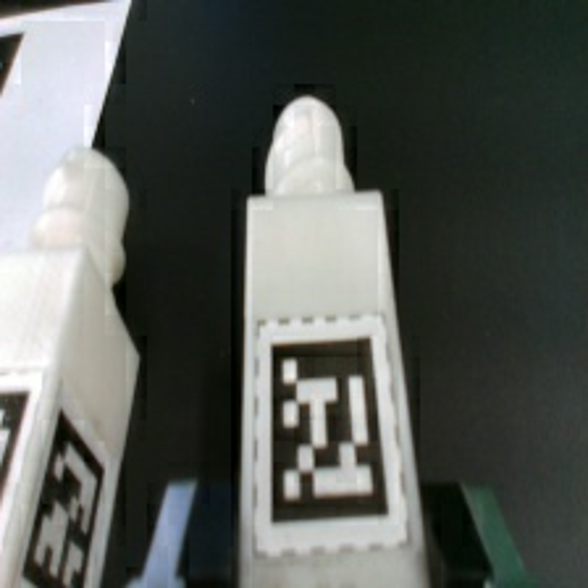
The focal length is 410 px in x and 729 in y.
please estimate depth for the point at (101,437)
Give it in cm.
10.1 cm or so.
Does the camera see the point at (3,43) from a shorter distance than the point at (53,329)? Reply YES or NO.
NO.
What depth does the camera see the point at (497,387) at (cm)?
10.8 cm, roughly.
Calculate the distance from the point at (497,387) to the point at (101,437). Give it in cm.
It comes to 9.9 cm.
